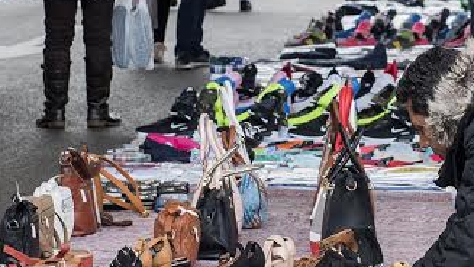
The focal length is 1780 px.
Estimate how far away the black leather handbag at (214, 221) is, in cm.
743.4
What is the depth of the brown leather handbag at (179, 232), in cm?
709.8
